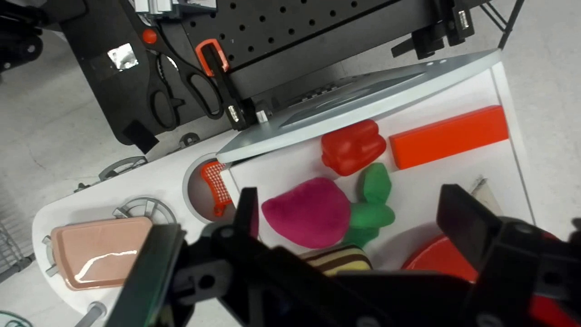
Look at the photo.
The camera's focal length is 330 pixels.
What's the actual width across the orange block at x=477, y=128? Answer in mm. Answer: To fit around the orange block at x=477, y=128, the fingers should spread 30 mm.
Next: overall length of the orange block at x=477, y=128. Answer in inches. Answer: In real life, the orange block at x=477, y=128 is about 3.6 in long.
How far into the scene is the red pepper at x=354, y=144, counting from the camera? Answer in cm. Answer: The depth of the red pepper at x=354, y=144 is 25.1 cm.
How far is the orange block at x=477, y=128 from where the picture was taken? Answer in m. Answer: Looking through the camera, the orange block at x=477, y=128 is about 0.272 m away.
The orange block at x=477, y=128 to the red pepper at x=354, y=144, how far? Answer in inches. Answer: The direct distance between the orange block at x=477, y=128 and the red pepper at x=354, y=144 works out to 4.2 in.
